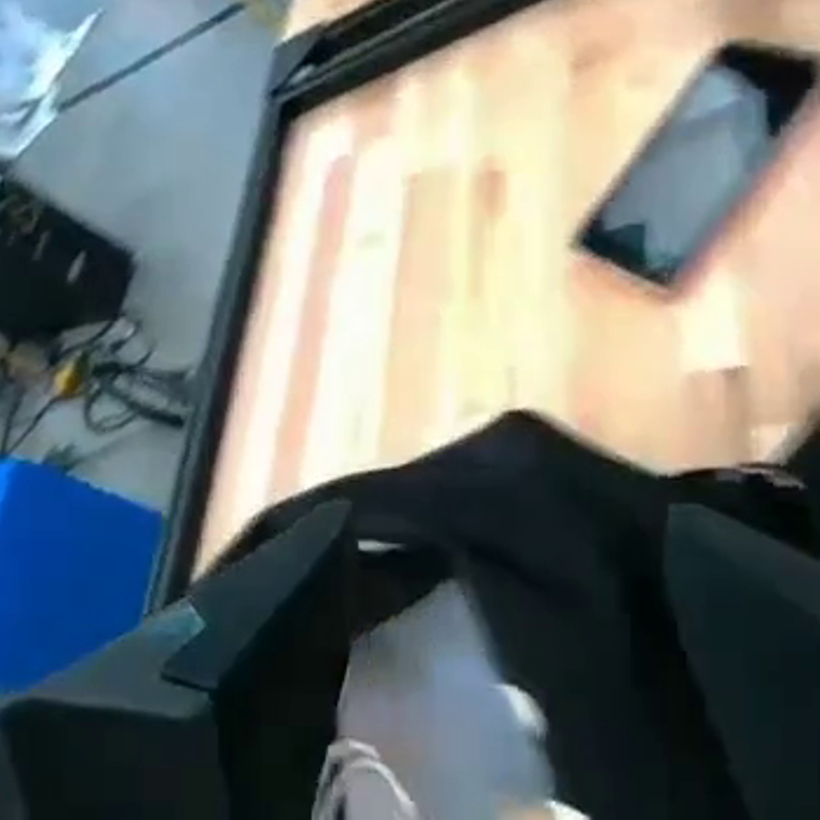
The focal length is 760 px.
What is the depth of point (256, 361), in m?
0.564
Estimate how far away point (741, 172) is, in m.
0.402
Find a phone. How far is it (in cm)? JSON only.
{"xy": [694, 172], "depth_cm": 41.8}
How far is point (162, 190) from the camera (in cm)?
265.0
